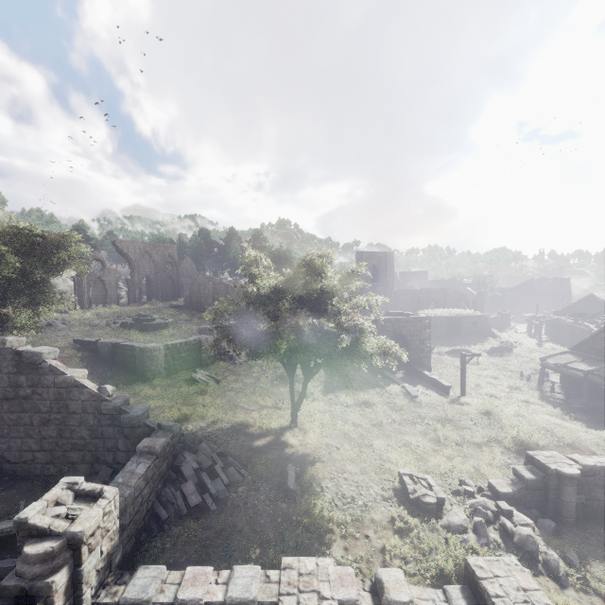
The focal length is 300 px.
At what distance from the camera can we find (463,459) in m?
15.0

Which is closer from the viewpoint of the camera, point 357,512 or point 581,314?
point 357,512

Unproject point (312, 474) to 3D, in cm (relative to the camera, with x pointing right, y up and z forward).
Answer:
(41, -708, 1248)

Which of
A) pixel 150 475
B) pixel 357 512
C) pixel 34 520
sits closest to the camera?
pixel 34 520

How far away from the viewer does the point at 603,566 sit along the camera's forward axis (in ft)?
31.6

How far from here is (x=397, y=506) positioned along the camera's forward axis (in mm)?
11398

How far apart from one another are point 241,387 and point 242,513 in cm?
1150

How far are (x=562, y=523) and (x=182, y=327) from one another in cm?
3490

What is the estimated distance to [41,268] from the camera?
16031 millimetres

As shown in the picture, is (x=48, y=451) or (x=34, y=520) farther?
(x=48, y=451)

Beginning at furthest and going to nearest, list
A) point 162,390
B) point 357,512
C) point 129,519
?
point 162,390 > point 357,512 > point 129,519

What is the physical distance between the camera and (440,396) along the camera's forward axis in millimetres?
21609

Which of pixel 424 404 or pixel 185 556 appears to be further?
pixel 424 404

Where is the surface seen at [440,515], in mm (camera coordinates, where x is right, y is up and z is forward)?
(5100, -7851, 11141)

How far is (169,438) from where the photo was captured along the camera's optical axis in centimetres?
1111

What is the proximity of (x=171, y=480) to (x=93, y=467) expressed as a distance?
10.4 ft

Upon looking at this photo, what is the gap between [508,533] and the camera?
1023 centimetres

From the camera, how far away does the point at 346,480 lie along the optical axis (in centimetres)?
1253

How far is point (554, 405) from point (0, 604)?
30639mm

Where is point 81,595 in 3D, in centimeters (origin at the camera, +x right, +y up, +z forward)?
(-456, -604, 625)

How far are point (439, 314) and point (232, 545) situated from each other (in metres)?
38.2

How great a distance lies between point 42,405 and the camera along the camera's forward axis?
11188 millimetres

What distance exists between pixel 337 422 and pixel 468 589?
10.5m
